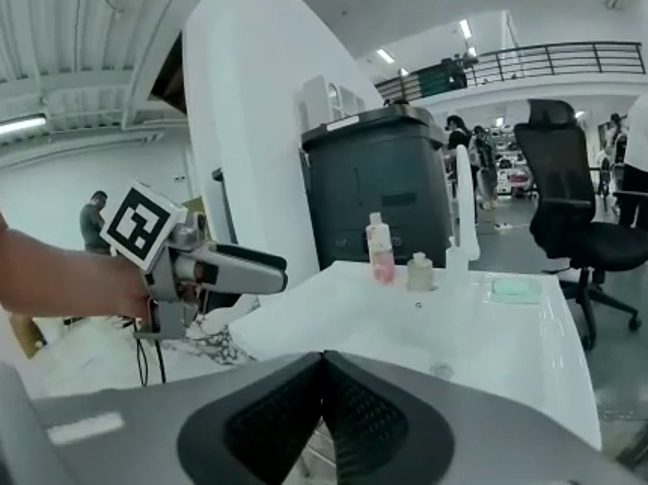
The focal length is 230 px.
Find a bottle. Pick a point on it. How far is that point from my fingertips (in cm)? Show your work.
Where the fingertips would meet: at (312, 352), depth ~ 10.7 cm
Bottle: at (379, 246), depth ~ 62.3 cm
Ahead = object depth - fingertip depth = 62.3 - 10.7 = 51.6 cm
Right of the fingertips ~ 15.1 cm
Down from the fingertips ~ -5.1 cm
Distance = sqrt(ahead**2 + right**2 + down**2) = sqrt(51.6**2 + 15.1**2 + (-5.1)**2) = 54.0 cm
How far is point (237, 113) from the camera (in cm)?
68.9
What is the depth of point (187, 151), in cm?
367.4
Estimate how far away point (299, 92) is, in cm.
186.9
